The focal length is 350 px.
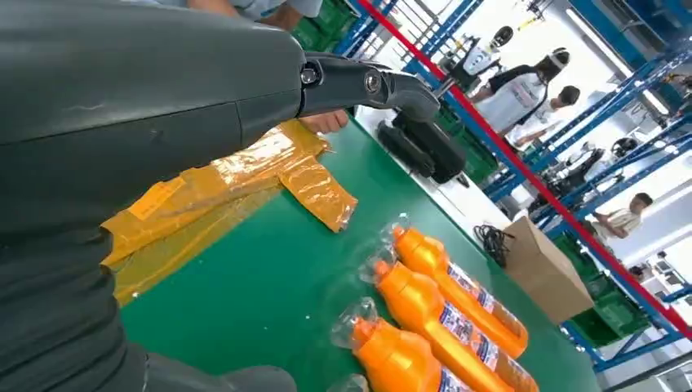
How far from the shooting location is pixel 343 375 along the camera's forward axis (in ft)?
1.23

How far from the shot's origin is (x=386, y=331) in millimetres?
379

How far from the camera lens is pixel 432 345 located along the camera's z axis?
44.0 centimetres

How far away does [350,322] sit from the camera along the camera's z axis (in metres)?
0.38

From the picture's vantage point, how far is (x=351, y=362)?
39.2cm
